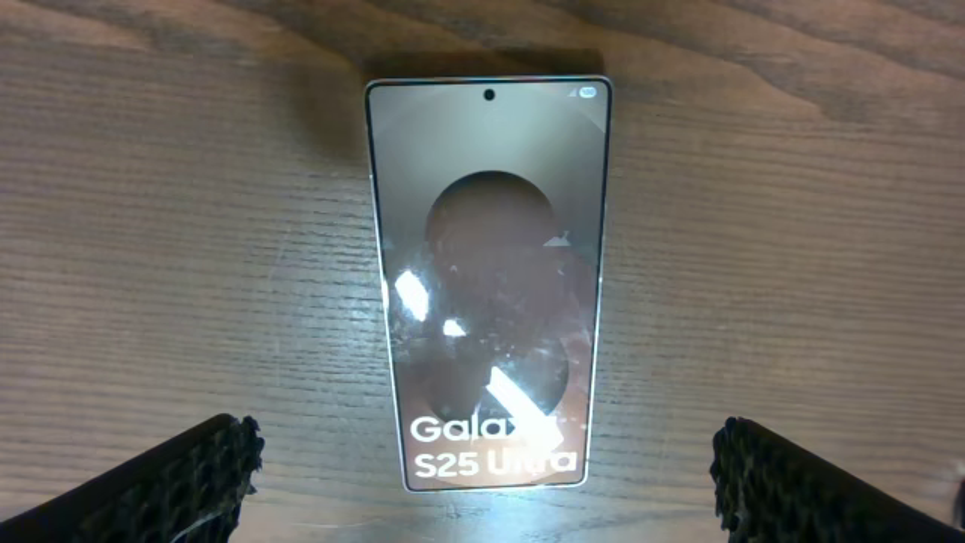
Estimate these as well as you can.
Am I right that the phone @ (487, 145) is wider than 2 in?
yep

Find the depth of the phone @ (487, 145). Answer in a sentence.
Its depth is about 6.0 in.

